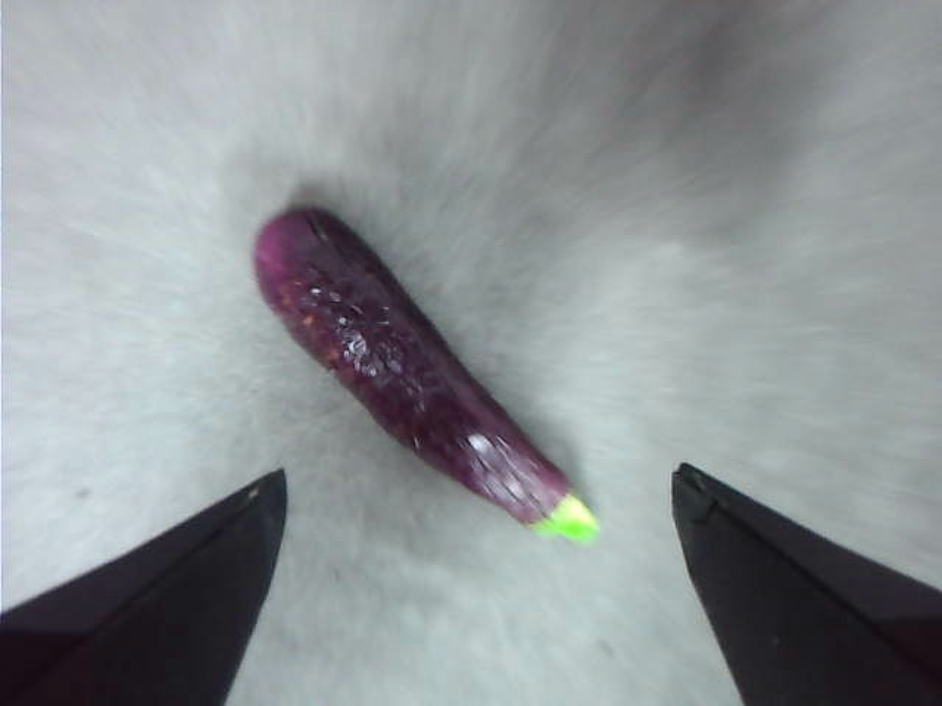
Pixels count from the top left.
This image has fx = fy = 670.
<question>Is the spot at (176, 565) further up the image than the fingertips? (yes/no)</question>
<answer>No.</answer>
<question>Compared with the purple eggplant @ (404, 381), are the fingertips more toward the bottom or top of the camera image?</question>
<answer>The fingertips are closer to the bottom edge than the purple eggplant @ (404, 381).</answer>
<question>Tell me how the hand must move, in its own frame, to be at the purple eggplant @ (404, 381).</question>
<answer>You'd move 1.1 in left, 0.9 in down and 4.3 in forward.</answer>
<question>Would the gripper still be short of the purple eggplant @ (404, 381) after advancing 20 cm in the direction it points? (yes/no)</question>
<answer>No.</answer>
